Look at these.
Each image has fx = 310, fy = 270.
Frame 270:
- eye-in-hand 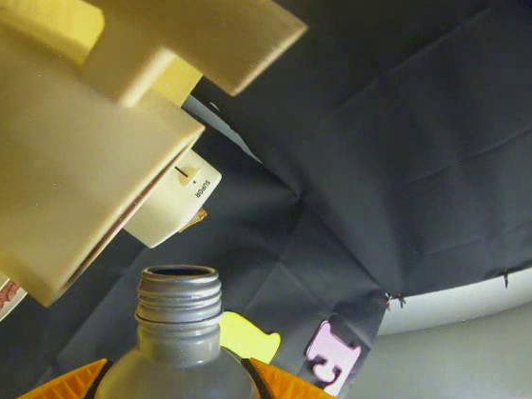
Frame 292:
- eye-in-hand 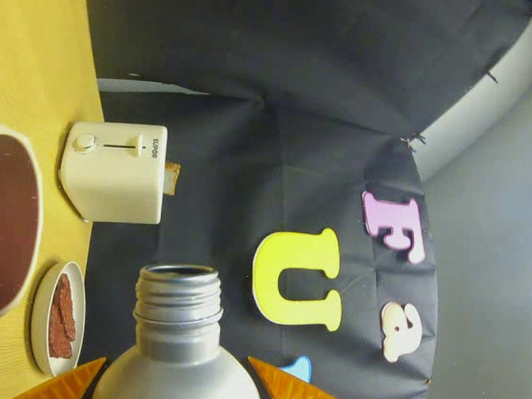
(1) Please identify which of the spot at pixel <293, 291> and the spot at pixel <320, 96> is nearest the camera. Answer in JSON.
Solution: {"answer": "spot at pixel <293, 291>"}
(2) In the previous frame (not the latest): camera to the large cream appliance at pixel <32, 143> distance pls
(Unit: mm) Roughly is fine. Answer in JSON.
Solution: {"answer_mm": 51}
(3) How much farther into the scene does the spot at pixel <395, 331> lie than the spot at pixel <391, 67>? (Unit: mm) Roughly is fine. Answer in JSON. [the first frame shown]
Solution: {"answer_mm": 1399}
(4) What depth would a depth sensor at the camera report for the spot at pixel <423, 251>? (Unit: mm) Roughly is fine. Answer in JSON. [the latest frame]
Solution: {"answer_mm": 1203}
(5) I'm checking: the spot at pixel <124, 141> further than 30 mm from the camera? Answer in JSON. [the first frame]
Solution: {"answer": true}
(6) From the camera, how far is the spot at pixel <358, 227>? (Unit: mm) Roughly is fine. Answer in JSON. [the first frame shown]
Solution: {"answer_mm": 1347}
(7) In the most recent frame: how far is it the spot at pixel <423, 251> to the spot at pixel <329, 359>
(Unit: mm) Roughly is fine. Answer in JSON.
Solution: {"answer_mm": 694}
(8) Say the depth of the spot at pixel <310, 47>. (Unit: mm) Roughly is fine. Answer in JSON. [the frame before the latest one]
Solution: {"answer_mm": 943}
